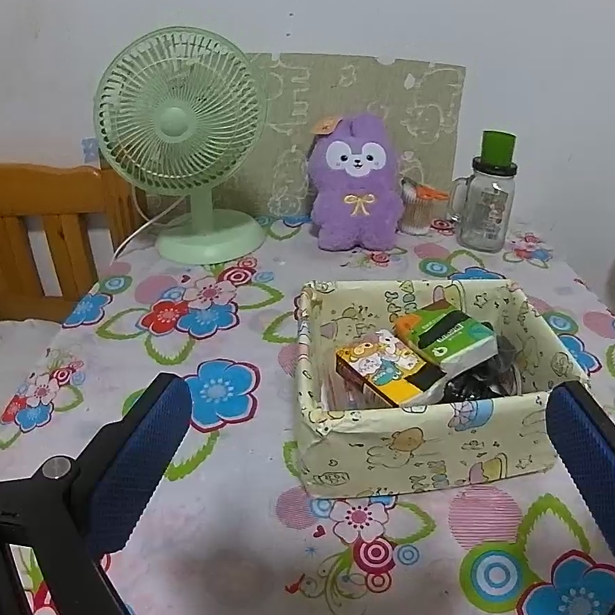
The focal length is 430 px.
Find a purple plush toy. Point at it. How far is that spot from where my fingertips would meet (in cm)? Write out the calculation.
Where the fingertips would meet: at (365, 366), depth ≈ 13.1 cm
Purple plush toy: at (352, 166), depth ≈ 62.7 cm
Forward = object depth − fingertip depth = 62.7 − 13.1 = 49.6 cm
Right of the fingertips ≈ -2.0 cm
Down from the fingertips ≈ -16.6 cm
Straight-line distance = √(forward² + right² + down²) = √(49.6² + (-2.0)² + (-16.6)²) = 52.3 cm
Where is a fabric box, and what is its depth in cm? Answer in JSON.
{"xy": [440, 445], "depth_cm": 24.6}
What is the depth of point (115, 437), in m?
0.076
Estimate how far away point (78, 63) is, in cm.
57.2
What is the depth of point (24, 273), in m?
0.700
